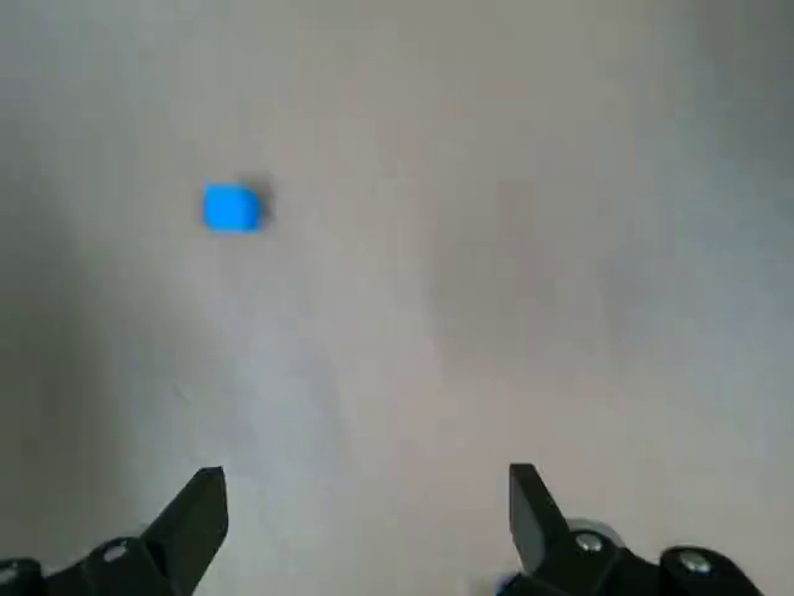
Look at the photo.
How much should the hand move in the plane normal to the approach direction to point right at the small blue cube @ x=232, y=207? Move 7.4 cm left and 9.0 cm up.
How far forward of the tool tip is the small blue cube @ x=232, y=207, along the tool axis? 9.4 cm more.
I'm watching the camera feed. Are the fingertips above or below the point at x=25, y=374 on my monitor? In the frame, the fingertips are below the point at x=25, y=374.
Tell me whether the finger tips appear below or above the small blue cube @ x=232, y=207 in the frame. In the frame, the finger tips are below the small blue cube @ x=232, y=207.
